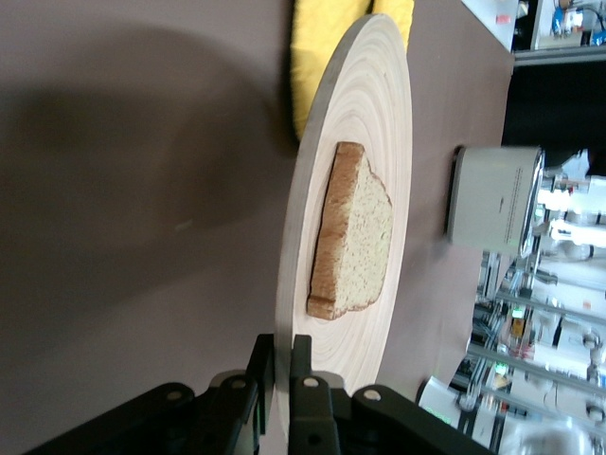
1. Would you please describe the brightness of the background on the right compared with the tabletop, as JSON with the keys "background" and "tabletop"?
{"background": "bright, partly overexposed", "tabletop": "dimmer, with soft shadows"}
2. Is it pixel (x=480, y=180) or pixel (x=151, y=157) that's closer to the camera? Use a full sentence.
Pixel (x=480, y=180) and pixel (x=151, y=157) differ in depth, and the closer of them is pixel (x=151, y=157).
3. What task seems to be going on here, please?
Possibly picking up or moving a slice of bread.
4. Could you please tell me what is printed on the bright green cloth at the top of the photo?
The cloth is yellow, with no print visible.
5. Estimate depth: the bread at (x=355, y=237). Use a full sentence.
The camera sees the bread at (x=355, y=237) at a depth of 207 millimeters.
